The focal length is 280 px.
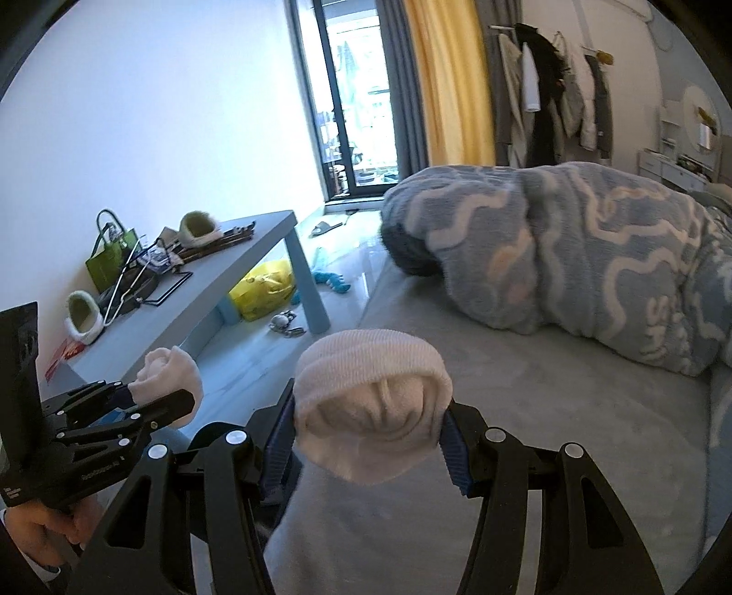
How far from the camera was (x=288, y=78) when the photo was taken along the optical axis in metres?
1.504

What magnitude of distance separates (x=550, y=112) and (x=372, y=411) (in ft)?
6.082

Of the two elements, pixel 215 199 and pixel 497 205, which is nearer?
pixel 497 205

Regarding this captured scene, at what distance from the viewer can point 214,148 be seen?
1.036m

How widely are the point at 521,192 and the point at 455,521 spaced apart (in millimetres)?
313

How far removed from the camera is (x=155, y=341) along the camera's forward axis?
1.251 feet

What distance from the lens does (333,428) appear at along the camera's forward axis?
0.317 feet

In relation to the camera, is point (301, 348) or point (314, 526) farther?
point (301, 348)

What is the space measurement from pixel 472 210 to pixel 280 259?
1208mm

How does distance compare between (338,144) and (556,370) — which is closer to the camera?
(556,370)

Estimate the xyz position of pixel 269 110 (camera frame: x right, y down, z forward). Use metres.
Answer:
(-0.606, -1.260, 1.386)

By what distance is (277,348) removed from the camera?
3.315 feet

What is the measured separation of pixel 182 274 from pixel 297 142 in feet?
5.454

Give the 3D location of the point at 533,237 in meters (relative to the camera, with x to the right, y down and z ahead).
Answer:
(0.187, -0.079, 0.266)

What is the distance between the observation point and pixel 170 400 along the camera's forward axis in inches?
5.85

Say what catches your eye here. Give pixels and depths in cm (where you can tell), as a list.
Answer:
- yellow plastic bag (266, 293): 116.0 cm
- green tote bag (110, 261)
- fluffy blue blanket (572, 256): 23.9 cm
- pale blue-grey desk (238, 253): 60.7 cm
- grey bed sheet (526, 412): 21.5 cm

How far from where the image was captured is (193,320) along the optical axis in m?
0.465

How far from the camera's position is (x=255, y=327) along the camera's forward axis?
1137 mm
